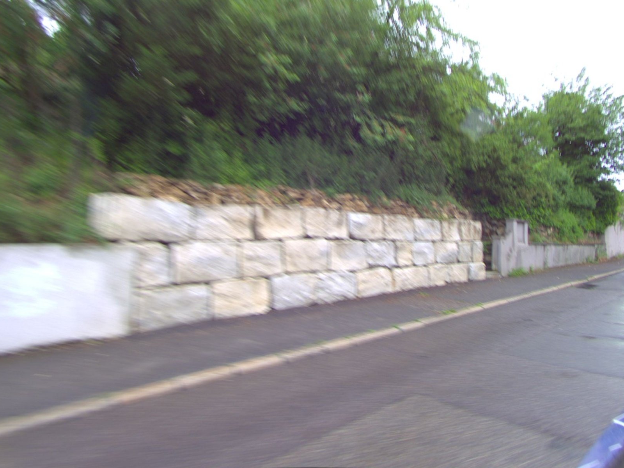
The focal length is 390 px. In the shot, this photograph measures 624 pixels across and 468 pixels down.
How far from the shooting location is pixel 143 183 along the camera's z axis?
7.08 m

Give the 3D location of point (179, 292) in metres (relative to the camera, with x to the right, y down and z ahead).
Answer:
(-2.17, 0.92, 6.36)

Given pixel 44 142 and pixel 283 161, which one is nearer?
pixel 44 142

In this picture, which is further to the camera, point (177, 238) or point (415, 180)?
point (415, 180)

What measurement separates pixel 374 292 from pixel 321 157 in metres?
3.69

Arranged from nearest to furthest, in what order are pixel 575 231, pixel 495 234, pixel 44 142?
pixel 44 142, pixel 495 234, pixel 575 231

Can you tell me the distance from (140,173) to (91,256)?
2339 mm

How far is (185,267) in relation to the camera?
6.50 m

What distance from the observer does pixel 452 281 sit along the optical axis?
1195cm

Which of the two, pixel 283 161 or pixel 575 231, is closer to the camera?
pixel 283 161

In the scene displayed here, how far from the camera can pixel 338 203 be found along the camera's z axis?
9.83 m

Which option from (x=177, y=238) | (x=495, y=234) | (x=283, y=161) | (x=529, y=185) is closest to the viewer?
(x=177, y=238)

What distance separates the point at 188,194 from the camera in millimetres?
7407

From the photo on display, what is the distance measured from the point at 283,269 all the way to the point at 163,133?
3.59 metres

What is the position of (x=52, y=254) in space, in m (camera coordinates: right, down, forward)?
(-3.52, 0.26, 5.29)

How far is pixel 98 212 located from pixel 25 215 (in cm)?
98

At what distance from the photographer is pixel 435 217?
12117 mm

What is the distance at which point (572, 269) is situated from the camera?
16.3m

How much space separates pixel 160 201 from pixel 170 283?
1294 millimetres

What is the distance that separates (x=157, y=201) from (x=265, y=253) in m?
2.24

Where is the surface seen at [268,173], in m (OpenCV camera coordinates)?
(-1.03, -1.39, 9.19)

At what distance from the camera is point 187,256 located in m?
6.56

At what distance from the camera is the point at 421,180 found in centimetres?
1328
